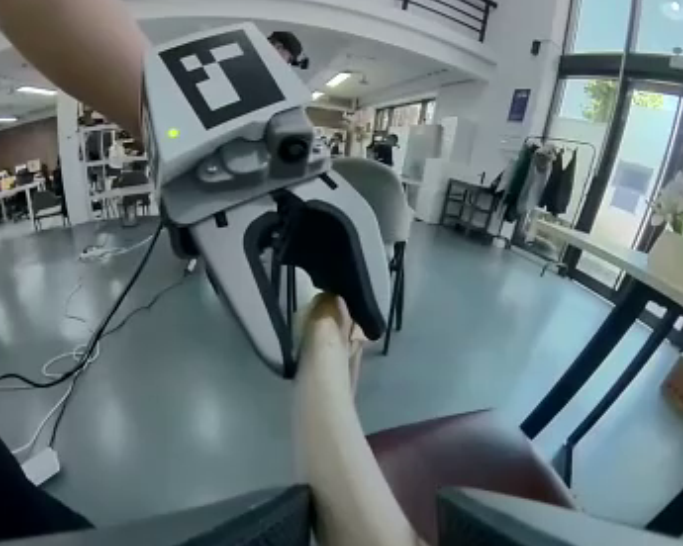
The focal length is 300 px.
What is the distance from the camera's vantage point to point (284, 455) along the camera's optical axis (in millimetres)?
800

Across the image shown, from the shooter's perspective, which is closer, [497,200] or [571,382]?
[571,382]

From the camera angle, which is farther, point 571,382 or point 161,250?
point 161,250

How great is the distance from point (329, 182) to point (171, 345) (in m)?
1.381

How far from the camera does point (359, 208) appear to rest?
199 mm

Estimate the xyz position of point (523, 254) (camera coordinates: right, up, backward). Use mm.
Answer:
(2568, 366, -3830)

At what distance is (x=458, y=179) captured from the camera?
4.547m

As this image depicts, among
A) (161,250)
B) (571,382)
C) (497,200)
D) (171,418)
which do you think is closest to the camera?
(571,382)

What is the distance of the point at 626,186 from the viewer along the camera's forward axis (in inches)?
97.88

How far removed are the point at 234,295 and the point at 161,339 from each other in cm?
143.8

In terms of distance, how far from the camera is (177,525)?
0.176 ft

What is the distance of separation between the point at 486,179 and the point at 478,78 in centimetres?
167.3

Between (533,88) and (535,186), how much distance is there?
4.709 ft

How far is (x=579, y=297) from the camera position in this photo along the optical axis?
8.436ft

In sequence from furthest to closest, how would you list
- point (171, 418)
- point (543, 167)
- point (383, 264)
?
1. point (543, 167)
2. point (171, 418)
3. point (383, 264)

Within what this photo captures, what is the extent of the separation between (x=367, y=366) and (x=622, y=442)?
127.5 centimetres

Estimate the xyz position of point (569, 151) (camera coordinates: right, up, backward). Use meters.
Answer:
(2.613, 1.598, -2.954)

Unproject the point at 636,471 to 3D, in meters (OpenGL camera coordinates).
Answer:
(1.233, -0.763, -0.690)

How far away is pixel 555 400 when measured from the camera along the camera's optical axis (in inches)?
22.58

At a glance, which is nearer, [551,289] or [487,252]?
[551,289]

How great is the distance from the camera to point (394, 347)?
141.4cm

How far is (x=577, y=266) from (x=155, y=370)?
425.8 centimetres

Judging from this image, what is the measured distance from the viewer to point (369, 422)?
0.959 m
